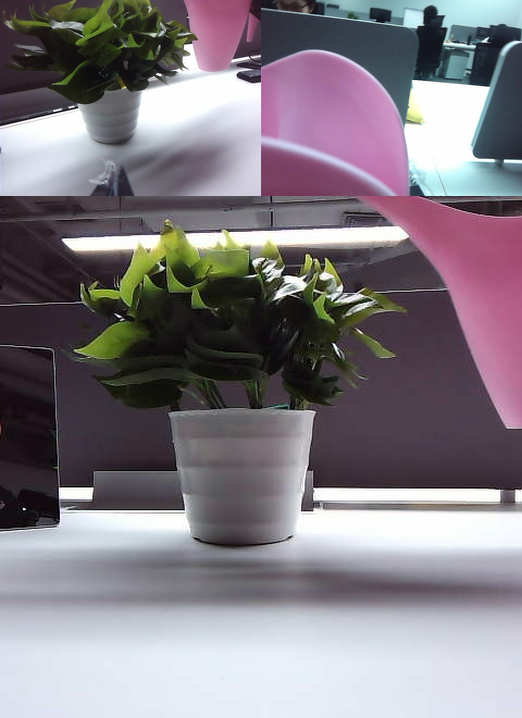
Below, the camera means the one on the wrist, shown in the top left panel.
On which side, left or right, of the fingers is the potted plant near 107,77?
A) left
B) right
A
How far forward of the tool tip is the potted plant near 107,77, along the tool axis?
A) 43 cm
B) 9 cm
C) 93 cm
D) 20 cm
D
